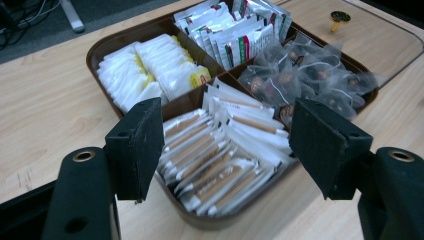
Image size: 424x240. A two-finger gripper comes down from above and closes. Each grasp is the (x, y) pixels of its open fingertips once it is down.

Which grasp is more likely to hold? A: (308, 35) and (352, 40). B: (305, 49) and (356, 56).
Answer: B

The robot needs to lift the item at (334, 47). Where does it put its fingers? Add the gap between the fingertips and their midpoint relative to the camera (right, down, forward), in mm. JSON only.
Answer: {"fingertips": [[318, 63], [347, 43]], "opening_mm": 53, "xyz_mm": [143, -78, 251]}

